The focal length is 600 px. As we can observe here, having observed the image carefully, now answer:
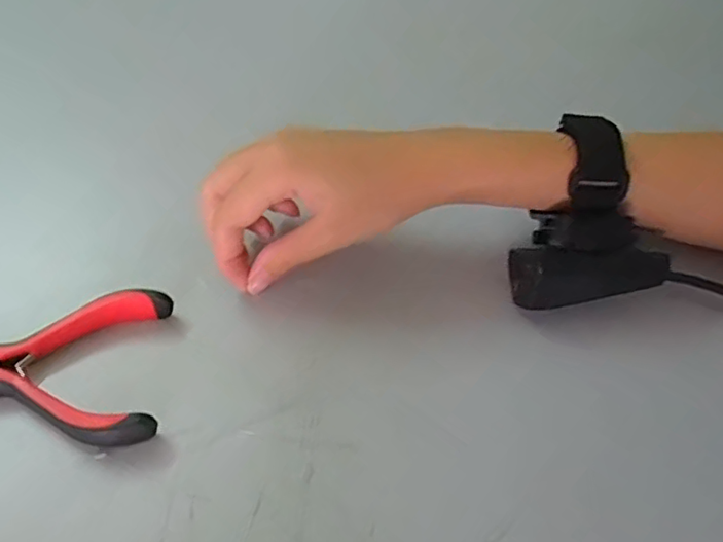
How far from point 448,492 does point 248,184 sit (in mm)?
166

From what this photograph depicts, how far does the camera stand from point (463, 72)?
1301 mm

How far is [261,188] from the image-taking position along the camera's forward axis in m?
0.284

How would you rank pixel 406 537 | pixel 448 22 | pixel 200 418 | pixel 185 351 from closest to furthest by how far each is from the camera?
pixel 406 537
pixel 200 418
pixel 185 351
pixel 448 22

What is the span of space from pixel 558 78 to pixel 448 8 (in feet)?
0.807

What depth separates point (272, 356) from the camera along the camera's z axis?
0.928 feet

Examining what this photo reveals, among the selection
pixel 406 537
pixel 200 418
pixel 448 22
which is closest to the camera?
pixel 406 537

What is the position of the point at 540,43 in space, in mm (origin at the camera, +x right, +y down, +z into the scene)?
(319, -405, 1127)

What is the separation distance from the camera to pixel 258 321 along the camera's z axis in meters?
0.297

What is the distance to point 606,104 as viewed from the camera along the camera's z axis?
1.152m

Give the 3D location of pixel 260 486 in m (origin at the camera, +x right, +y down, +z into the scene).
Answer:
(-0.042, 0.089, 0.240)

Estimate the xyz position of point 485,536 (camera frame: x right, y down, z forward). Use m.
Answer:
(0.050, 0.108, 0.239)

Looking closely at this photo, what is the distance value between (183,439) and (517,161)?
8.03 inches

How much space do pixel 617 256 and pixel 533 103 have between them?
105.2cm

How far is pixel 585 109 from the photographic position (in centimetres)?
120.9

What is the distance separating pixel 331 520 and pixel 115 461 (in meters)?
0.096

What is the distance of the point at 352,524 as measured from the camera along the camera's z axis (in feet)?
0.761

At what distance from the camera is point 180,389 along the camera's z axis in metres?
0.271

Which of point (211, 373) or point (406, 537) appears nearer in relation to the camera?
point (406, 537)

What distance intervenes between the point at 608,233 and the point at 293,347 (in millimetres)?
162

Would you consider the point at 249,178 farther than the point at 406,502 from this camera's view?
Yes

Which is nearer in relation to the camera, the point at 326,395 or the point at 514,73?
the point at 326,395

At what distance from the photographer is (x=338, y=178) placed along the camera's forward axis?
293 millimetres
